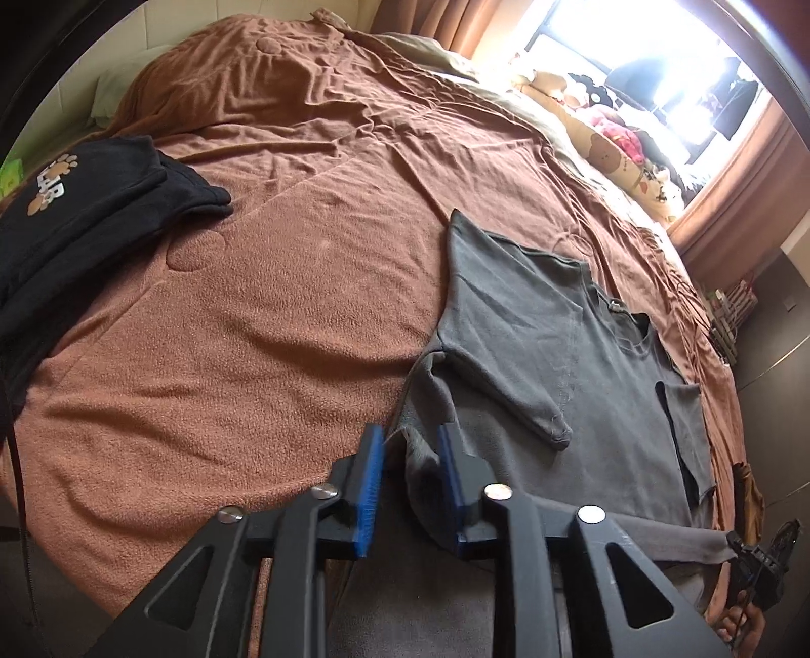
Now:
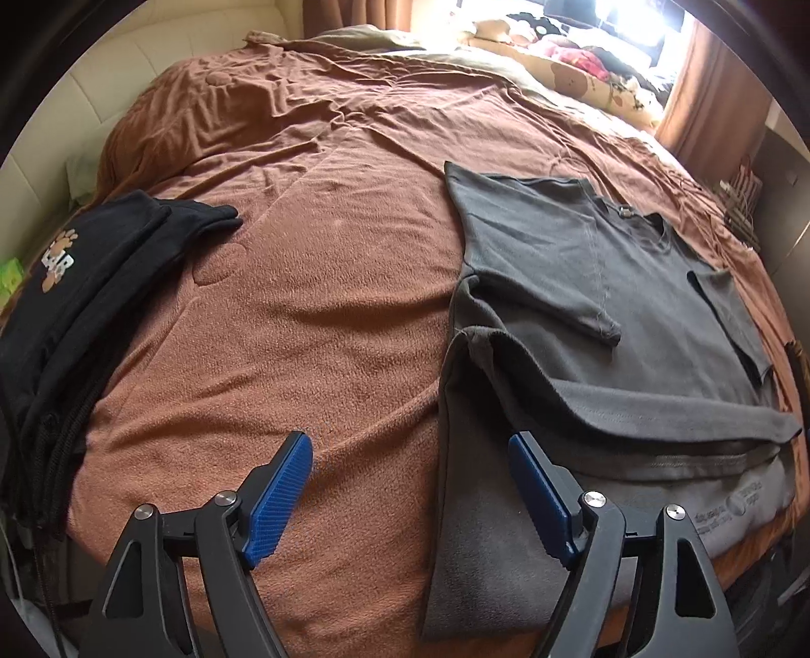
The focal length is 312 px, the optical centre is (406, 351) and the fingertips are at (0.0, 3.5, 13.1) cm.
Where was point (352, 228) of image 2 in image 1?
[337, 255]
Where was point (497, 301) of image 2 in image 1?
[457, 381]
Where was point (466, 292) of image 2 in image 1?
[427, 368]
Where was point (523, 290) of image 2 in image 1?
[485, 377]
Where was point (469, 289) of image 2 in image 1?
[431, 365]
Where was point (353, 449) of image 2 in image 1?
[273, 500]
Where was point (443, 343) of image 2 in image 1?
[390, 412]
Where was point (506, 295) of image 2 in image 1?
[468, 377]
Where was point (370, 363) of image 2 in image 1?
[312, 413]
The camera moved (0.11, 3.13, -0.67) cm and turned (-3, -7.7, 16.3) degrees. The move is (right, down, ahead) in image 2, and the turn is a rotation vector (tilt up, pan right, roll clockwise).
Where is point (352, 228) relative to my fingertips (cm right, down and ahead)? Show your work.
Match in image 1: (337, 255)
Lens distortion: too large to triangulate
Depth ≈ 26.3 cm
Right of the camera ≈ -4.9 cm
Down from the camera ≈ -11.2 cm
Offset = (right, down, depth) - fingertips = (-4.9, -11.2, 26.3) - (0.0, 3.5, 13.1) = (-4.9, -14.7, 13.2) cm
Would the fingertips close on that exact spot? no
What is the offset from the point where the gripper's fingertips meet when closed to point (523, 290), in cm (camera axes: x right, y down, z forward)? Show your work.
Match in image 1: (485, 377)
Lens distortion: too large to triangulate
Depth ≈ 20.9 cm
Right of the camera ≈ 8.3 cm
Down from the camera ≈ -4.3 cm
Offset = (right, down, depth) - fingertips = (8.3, -4.3, 20.9) - (0.0, 3.5, 13.1) = (8.3, -7.8, 7.8) cm
Would the fingertips close on that exact spot? no
